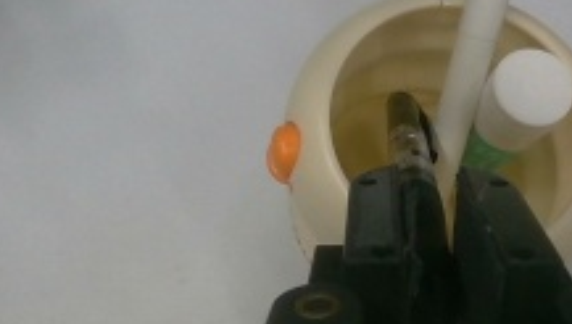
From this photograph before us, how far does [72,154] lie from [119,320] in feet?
0.253

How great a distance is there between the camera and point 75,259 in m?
0.254

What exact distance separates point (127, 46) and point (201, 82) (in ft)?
0.131

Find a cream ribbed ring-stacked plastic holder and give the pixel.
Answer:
[341,96]

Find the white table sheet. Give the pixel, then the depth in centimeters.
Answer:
(77, 69), 28.3 centimeters

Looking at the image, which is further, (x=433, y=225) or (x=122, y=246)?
(x=122, y=246)

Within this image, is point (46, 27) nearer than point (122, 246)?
No

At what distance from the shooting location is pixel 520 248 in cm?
7.3

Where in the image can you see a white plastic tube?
[481,40]

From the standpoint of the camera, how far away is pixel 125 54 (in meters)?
0.285

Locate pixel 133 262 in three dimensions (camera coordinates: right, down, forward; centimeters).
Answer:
(-6.3, 4.3, 25.2)

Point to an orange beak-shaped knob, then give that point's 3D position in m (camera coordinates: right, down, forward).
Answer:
[283, 151], at (0.000, -0.003, 0.169)

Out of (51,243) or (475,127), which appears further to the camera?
(51,243)

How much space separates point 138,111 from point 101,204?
0.148 ft

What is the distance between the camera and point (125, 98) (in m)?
0.277

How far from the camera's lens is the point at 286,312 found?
71 mm

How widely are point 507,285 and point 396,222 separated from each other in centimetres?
2.1

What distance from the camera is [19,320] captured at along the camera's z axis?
0.246m

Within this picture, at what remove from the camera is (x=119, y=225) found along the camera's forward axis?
258 millimetres

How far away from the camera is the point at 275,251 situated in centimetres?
25.0

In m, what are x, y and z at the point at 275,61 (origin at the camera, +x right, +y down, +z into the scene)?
(-0.004, -0.048, 0.280)
